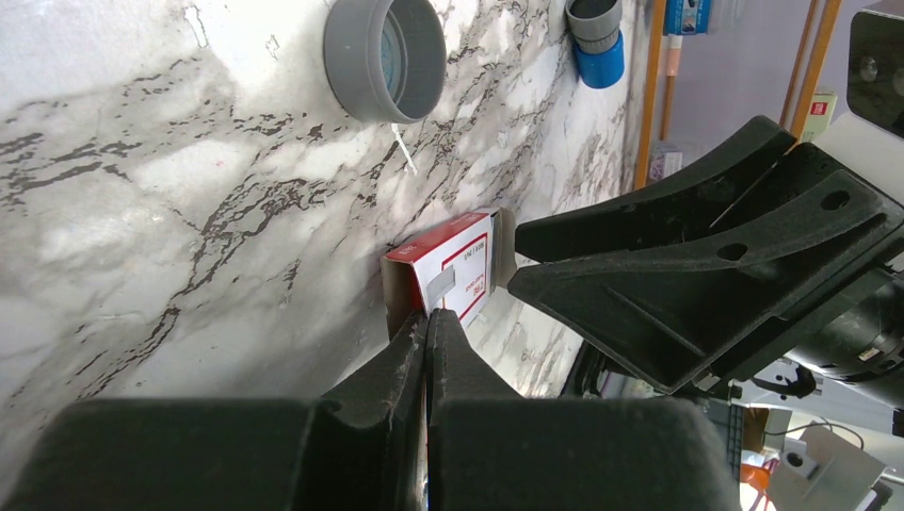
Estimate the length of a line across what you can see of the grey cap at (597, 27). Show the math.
Physical size ~ 2.7 cm
Edge pixels: (569, 27), (618, 27)
Apparent size = 618 - 569 = 49 px
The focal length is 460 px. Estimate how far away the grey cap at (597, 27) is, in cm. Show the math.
Distance = focal length * physical size / apparent size = 460 * 2.7 / 49 = 25.3 cm
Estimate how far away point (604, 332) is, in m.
0.189
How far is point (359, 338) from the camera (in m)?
0.145
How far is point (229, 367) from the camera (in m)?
0.104
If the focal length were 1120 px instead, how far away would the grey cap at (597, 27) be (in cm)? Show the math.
Distance = focal length * physical size / apparent size = 1120 * 2.7 / 49 = 61.7 cm
